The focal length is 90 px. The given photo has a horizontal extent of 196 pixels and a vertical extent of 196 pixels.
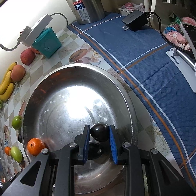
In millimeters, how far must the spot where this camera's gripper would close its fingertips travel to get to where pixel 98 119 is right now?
22

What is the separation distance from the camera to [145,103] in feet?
0.43

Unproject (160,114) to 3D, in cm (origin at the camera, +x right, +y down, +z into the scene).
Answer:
(9.7, 2.4, 11.7)

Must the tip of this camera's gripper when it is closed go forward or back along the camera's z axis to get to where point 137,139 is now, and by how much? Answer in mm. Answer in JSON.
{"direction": "back", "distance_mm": 36}

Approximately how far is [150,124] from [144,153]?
0.206ft

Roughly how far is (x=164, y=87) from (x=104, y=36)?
0.661ft

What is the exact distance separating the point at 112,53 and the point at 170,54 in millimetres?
138

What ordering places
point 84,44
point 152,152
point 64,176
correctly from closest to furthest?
point 64,176, point 152,152, point 84,44

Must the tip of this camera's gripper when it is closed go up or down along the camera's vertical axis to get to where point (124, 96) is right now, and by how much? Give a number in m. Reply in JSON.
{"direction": "up", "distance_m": 0.046}

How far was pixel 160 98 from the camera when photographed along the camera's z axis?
126 mm

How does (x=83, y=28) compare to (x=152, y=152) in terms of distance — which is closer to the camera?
(x=152, y=152)

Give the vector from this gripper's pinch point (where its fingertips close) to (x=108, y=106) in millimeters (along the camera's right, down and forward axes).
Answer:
(15, -32, 18)

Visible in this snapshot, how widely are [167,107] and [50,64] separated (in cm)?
30.5

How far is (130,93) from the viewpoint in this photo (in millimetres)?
143

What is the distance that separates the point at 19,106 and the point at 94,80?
28.1 centimetres

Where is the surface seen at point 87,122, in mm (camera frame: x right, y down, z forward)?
(-17, 39, 148)

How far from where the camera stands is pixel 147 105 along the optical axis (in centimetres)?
12.9

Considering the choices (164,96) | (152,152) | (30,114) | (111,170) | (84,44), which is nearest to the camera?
(152,152)

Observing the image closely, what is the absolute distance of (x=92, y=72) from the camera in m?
0.14

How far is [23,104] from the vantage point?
22.4 centimetres

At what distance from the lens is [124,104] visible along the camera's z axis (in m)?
0.11

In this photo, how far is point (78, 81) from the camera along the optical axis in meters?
0.17

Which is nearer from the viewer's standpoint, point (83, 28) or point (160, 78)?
point (160, 78)

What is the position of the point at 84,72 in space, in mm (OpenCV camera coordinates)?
(-23, -44, 153)

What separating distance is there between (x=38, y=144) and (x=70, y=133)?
0.07m

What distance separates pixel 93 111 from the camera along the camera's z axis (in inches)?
5.97
